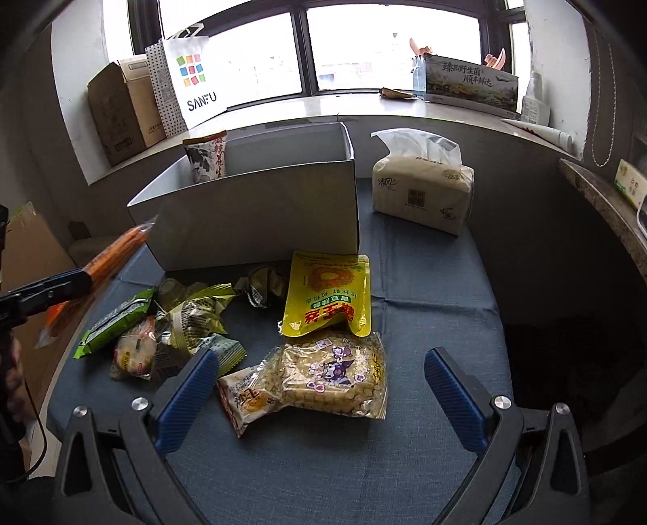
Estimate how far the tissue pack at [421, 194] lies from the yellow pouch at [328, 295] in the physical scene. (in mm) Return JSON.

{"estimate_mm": 189}

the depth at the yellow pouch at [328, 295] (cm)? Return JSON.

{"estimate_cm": 22.5}

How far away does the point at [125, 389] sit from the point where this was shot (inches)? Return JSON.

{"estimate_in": 7.8}

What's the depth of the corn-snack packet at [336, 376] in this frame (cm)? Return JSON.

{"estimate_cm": 16.7}

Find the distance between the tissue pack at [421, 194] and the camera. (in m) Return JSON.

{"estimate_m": 0.292}

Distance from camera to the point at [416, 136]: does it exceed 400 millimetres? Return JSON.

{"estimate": false}

